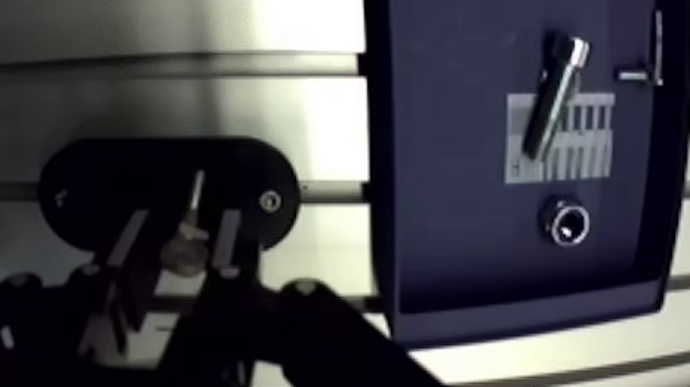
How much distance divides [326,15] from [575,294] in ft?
0.488

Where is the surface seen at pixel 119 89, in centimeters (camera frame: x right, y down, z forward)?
(-8.5, -3.9, 20.1)

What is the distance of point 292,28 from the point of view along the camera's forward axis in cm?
20.1

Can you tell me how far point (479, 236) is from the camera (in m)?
0.227

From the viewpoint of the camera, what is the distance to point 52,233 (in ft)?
0.708

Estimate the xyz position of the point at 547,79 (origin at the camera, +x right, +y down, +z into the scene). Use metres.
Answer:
(0.078, -0.043, 0.206)

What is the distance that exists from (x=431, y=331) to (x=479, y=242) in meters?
0.042

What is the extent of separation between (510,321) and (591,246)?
5.4 cm

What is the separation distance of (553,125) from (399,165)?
0.067 m

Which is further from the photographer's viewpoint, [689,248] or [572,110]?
[689,248]

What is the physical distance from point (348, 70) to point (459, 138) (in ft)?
0.165

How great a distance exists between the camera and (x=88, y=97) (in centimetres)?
20.1

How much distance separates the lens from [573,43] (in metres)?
0.193

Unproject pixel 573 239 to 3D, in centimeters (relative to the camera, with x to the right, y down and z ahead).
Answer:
(9.4, 1.9, 21.9)

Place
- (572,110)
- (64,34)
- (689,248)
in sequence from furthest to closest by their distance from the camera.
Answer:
(689,248) > (572,110) > (64,34)

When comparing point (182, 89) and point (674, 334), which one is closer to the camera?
point (182, 89)

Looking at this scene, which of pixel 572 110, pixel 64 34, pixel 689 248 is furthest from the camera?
pixel 689 248

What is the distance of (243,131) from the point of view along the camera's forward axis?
211 mm

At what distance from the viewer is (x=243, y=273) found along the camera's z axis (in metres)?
0.135

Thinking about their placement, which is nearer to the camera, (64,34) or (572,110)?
(64,34)

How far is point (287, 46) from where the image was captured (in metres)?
0.203

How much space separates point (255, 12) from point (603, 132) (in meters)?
0.148

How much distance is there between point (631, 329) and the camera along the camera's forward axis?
26.2cm
